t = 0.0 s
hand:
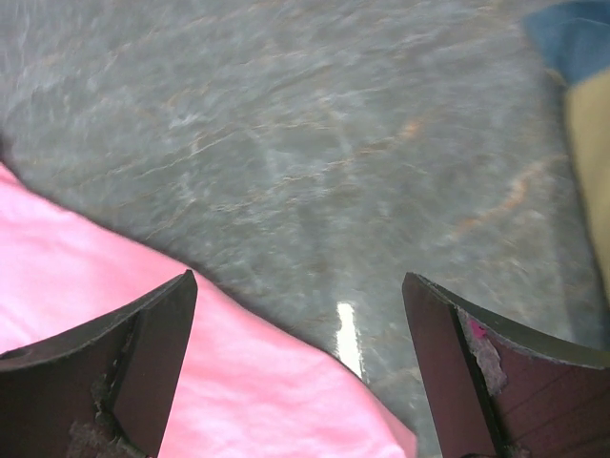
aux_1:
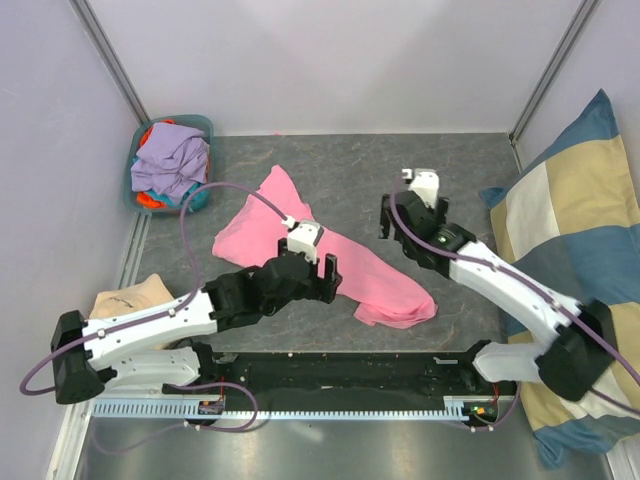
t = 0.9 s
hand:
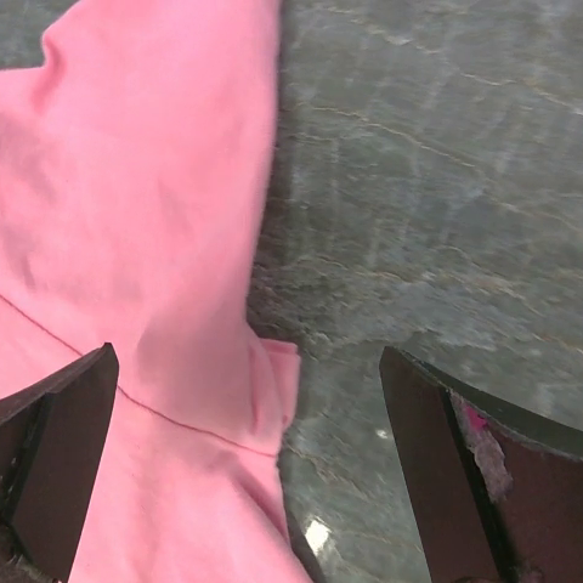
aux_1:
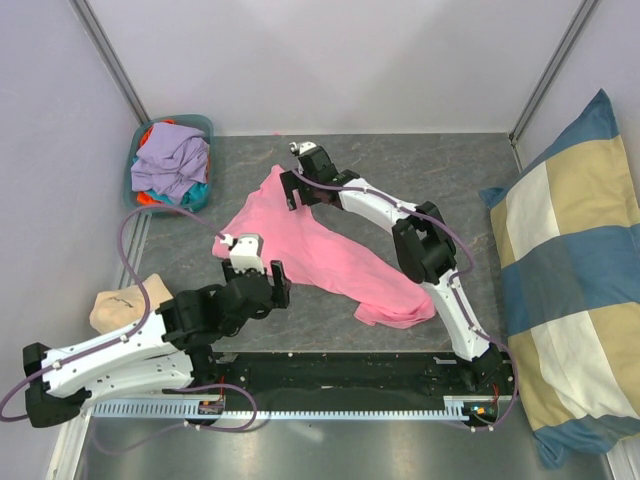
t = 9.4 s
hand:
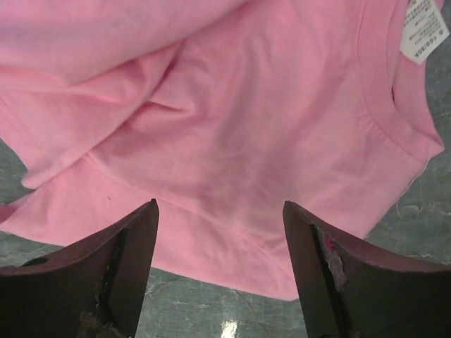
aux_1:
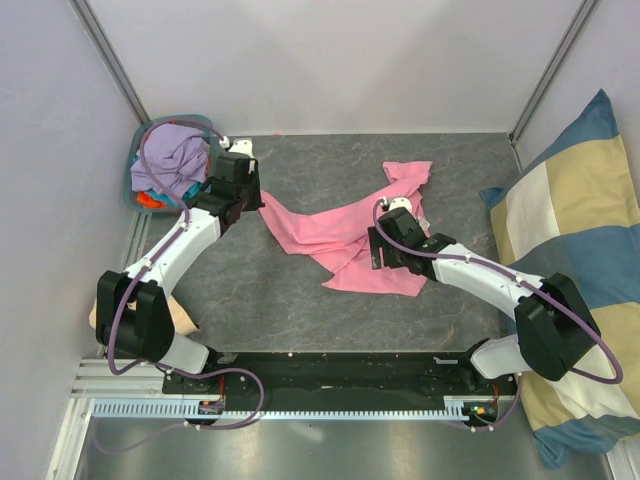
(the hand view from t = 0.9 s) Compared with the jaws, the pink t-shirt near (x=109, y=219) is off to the left.
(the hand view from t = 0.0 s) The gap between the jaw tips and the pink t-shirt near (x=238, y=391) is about 17 centimetres.
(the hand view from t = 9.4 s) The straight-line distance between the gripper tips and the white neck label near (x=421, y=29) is 19 centimetres.
